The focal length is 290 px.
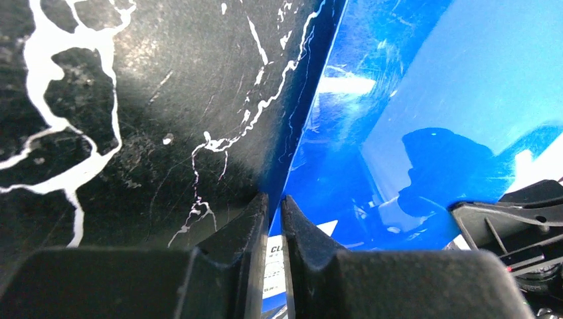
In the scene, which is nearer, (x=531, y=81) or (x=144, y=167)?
(x=144, y=167)

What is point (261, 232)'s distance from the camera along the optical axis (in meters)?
0.118

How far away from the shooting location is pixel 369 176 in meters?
0.181

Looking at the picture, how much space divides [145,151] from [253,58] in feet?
0.142

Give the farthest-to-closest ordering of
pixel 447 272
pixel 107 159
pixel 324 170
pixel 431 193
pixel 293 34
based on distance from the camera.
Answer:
pixel 431 193
pixel 324 170
pixel 293 34
pixel 107 159
pixel 447 272

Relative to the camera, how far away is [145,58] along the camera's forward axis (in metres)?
0.066

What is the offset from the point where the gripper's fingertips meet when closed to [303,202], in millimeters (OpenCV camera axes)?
(18, 5, 16)

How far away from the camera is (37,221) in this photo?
6.7cm

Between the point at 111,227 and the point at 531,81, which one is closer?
the point at 111,227

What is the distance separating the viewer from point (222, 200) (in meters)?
0.124

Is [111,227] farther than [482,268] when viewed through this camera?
Yes

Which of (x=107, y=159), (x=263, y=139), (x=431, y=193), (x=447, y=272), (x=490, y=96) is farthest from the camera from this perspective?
(x=431, y=193)

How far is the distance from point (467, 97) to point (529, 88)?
0.056m

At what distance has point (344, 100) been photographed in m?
0.134

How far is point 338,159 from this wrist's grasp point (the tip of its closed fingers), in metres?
0.042

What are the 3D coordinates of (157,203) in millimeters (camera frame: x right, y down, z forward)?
(-39, 13, 95)

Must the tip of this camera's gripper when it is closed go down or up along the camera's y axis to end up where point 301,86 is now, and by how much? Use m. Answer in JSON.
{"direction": "up", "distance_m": 0.050}

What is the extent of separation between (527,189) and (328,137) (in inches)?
10.70

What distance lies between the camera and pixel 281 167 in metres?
0.146

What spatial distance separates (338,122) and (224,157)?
6.2 centimetres

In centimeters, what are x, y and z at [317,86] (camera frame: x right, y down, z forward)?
(1.8, -3.3, 12.4)

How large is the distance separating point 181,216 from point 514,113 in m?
0.232

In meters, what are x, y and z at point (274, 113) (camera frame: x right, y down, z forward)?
(-0.001, -0.020, 0.118)

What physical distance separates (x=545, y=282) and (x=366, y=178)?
306 mm

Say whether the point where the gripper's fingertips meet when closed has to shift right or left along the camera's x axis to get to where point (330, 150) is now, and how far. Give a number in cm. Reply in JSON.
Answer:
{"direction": "right", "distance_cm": 3.1}

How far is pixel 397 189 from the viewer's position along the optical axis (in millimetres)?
207

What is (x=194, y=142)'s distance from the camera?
0.092 metres
